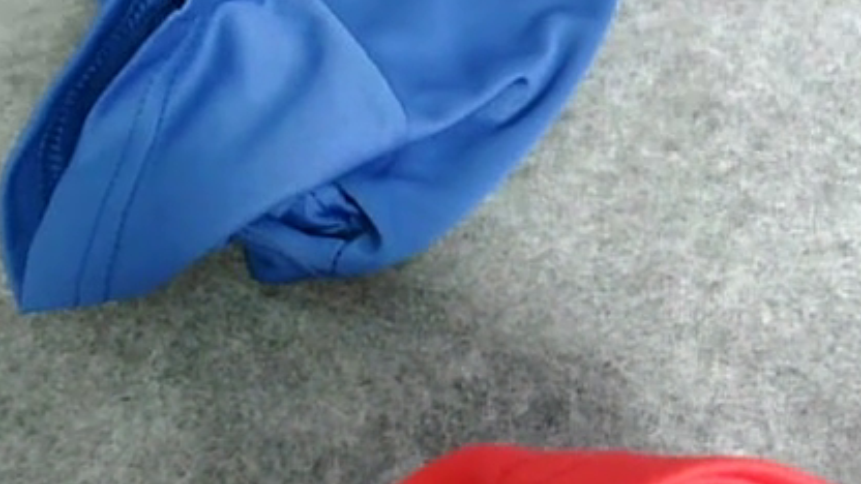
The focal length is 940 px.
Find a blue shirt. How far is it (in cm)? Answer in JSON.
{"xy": [357, 54], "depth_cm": 24.5}
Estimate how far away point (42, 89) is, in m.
0.256
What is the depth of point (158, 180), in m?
0.226
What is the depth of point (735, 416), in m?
0.251
